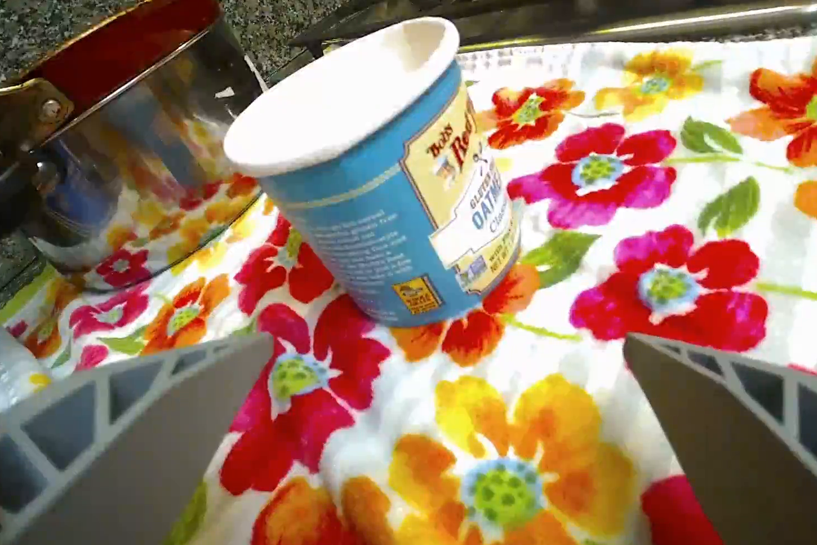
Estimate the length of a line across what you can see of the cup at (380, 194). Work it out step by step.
Actual span: about 11.4 cm
Opposite edges: (326, 53), (431, 323)
Apparent span = sqrt((431 - 326)^2 + (323 - 53)^2) = 290 px
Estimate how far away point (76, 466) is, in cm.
6.1
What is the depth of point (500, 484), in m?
0.13
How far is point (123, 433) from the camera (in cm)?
7.0
